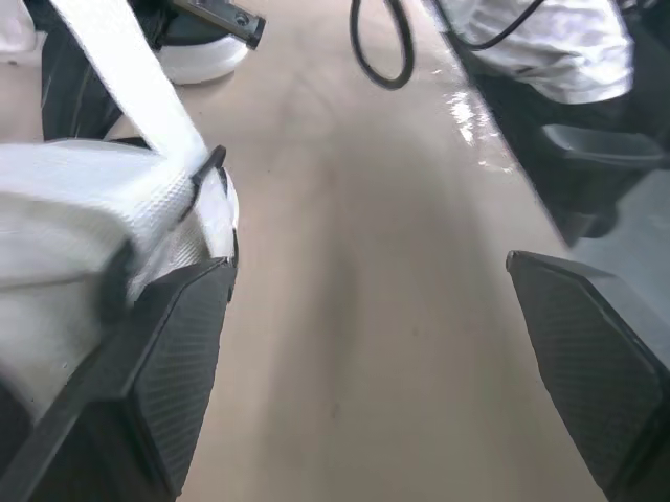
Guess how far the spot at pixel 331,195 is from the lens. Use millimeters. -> 234 millimeters
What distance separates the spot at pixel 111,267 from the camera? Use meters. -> 0.077 meters
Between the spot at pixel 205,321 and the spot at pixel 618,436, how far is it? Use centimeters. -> 7.4 centimeters
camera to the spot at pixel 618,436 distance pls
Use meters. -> 0.063 meters
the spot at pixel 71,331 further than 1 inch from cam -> yes
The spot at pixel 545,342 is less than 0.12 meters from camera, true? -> yes
